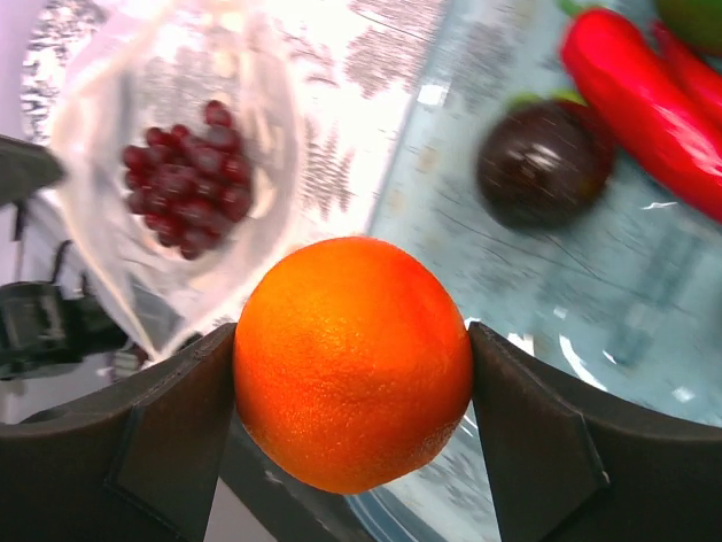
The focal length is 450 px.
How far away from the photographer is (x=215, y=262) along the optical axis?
41.4 centimetres

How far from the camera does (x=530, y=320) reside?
0.261 metres

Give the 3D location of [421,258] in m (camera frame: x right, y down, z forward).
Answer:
(0.040, -0.008, 0.298)

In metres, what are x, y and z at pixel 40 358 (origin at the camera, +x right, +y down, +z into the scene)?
(-0.277, 0.076, 0.383)

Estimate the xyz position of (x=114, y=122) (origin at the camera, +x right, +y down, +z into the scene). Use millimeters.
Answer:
(-265, -160, 481)

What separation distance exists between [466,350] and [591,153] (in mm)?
123

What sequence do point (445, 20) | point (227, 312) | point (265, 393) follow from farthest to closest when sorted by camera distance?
point (227, 312) → point (445, 20) → point (265, 393)

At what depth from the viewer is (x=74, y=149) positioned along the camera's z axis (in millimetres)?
533

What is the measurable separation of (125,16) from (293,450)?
20.46 inches

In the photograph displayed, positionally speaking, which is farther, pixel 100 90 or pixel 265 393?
pixel 100 90

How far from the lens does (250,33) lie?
0.369 metres

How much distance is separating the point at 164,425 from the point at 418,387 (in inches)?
2.21

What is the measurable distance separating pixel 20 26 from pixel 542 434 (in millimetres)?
725

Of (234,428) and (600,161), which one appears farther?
(234,428)

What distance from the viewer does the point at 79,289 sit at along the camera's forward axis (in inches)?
20.80

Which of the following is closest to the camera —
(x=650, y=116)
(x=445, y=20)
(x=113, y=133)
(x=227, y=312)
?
(x=650, y=116)

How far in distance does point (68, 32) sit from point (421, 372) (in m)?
0.611

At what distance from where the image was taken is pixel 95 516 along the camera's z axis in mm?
66

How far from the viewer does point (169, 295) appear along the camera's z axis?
1.491ft

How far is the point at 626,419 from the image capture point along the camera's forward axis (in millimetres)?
72

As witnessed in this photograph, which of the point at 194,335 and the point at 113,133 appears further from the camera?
the point at 113,133

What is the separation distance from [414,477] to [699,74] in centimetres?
27.9

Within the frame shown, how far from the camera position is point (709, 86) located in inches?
7.33
